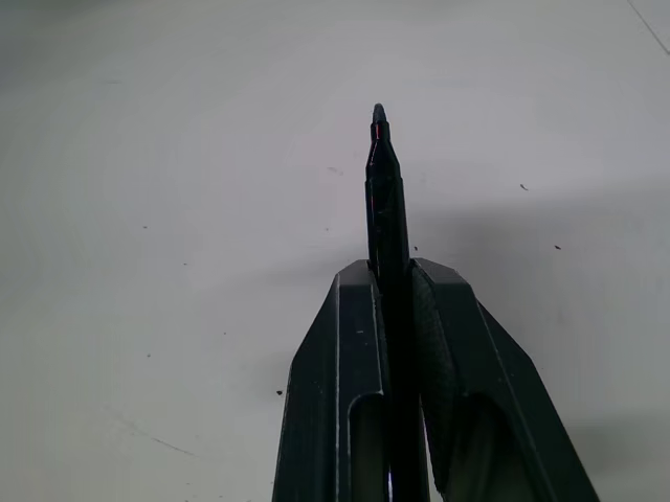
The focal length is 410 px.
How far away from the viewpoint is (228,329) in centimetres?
15.5

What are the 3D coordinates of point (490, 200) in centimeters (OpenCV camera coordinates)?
(6.6, -2.1, 17.0)

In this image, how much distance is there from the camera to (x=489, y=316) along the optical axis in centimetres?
7.0

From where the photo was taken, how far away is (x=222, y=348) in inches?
5.98

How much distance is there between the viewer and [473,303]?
0.071m

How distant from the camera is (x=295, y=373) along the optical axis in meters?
0.065

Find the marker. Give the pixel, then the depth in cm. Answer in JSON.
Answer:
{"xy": [384, 183], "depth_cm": 9.6}

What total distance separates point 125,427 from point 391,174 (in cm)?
12.5

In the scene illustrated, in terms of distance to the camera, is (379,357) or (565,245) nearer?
(379,357)

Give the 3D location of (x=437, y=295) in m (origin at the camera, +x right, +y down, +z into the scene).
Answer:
(0.019, 0.008, 0.072)

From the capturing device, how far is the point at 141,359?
151mm

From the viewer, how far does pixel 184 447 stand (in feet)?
0.456

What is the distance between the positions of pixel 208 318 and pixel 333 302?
0.096 meters

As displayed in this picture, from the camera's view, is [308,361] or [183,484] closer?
[308,361]

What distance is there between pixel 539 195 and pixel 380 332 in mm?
140

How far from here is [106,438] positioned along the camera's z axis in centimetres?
14.0
